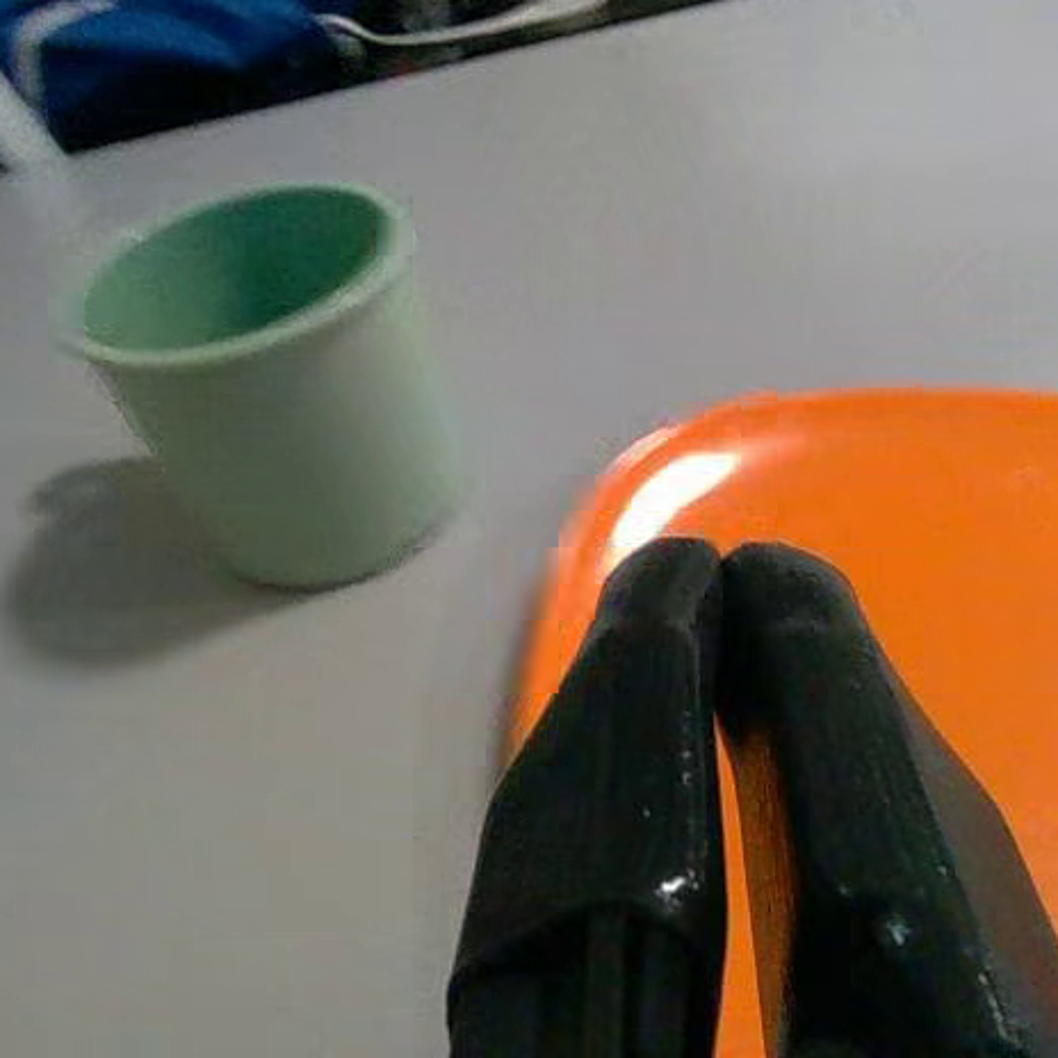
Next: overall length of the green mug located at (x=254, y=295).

approximately 105 mm

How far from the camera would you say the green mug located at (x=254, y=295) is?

approximately 256 mm

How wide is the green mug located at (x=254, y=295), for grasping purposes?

approximately 72 mm

